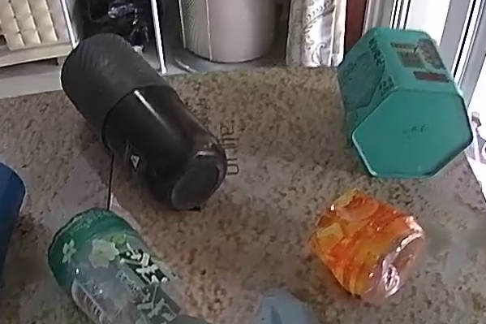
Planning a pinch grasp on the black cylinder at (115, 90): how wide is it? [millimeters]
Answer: 70 millimeters
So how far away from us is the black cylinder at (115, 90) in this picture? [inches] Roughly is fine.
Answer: 15 inches
